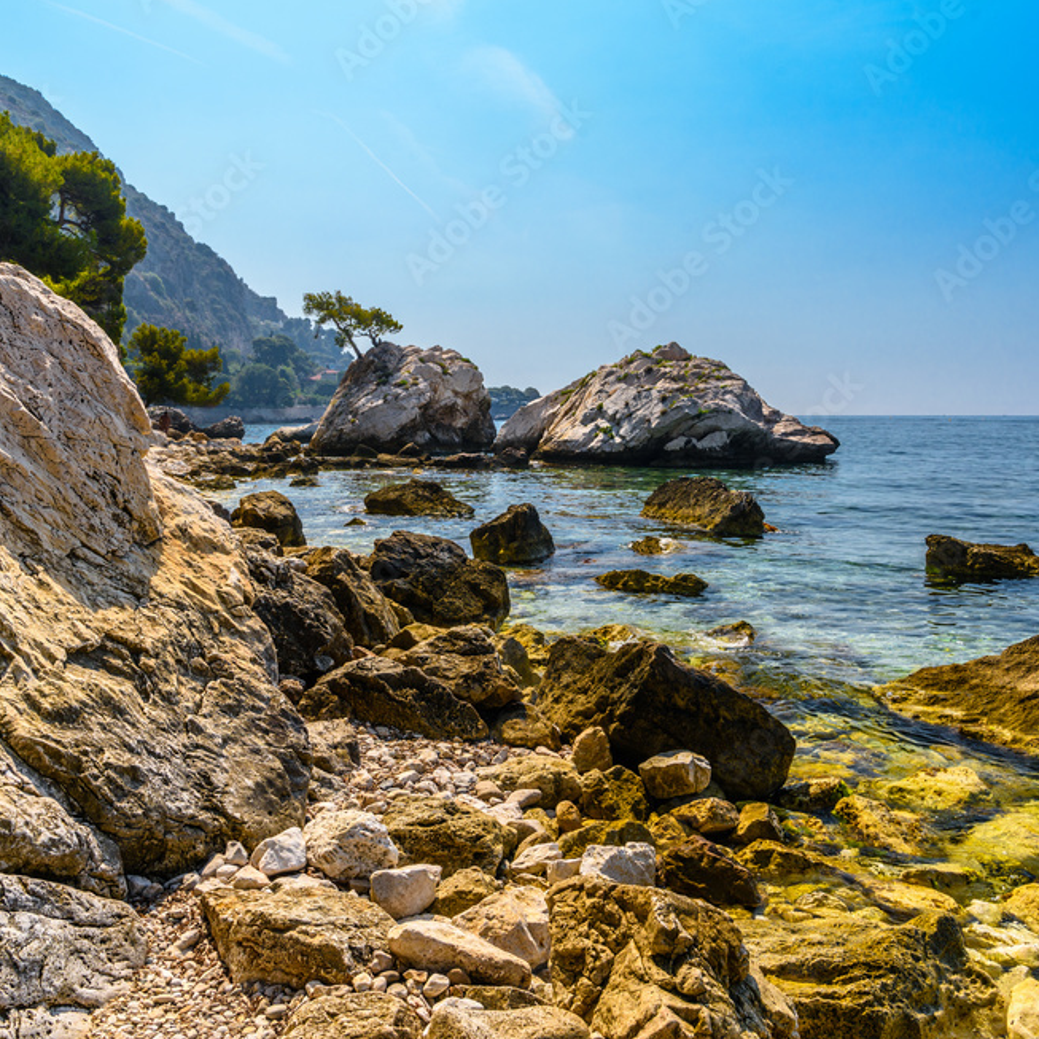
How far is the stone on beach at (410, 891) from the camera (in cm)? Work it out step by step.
Endpoints: (369, 880), (440, 880)
Physical size ≈ 36.4 cm
Apparent size = 440 - 369 = 71 px
Focal length ≈ 820 px
Depth = focal length * physical size / apparent size = 820 * 36.4 / 71 = 420.4 cm
